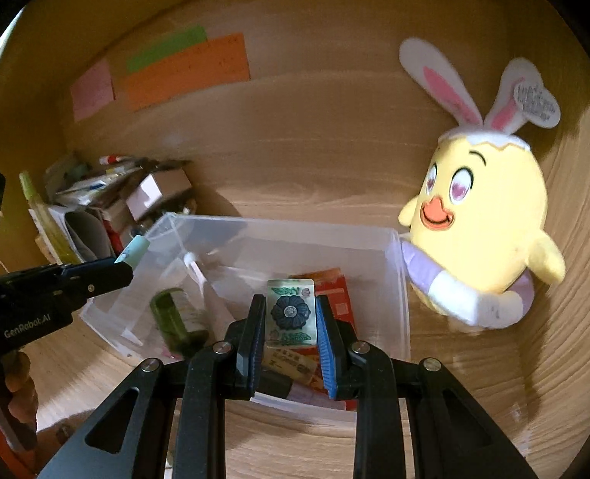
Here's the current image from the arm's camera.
### Estimate the distance that separates the dark green bottle seen at (178, 320) and the surface at (86, 282). Answer in m.
approx. 0.088 m

### Tell me how far into the scene the fuzzy yellow plush chick seen at (480, 228) sits, measured from the camera. Answer in m.
approx. 0.133 m

### I want to know how far the flat rectangular card seen at (291, 318) is from the fuzzy yellow plush chick seen at (480, 228). Answer in m.
approx. 0.146 m

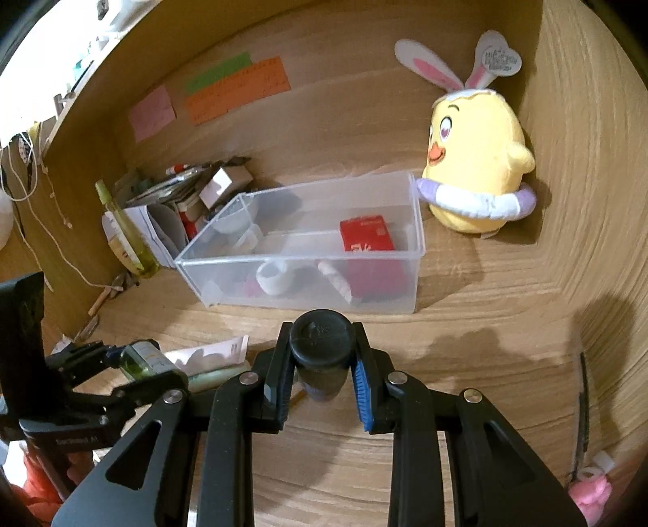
### Estimate the distance that separates the purple bottle seen at (322, 353) and the surface at (530, 336). Answer in m.
approx. 0.196 m

### Tell me how far into the scene the purple bottle seen at (322, 353) sits, measured from the camera. Answer in m.
approx. 0.095 m

### I want to know how far the surface at (246, 448) is from the surface at (261, 174). Answer in m.
approx. 0.443 m

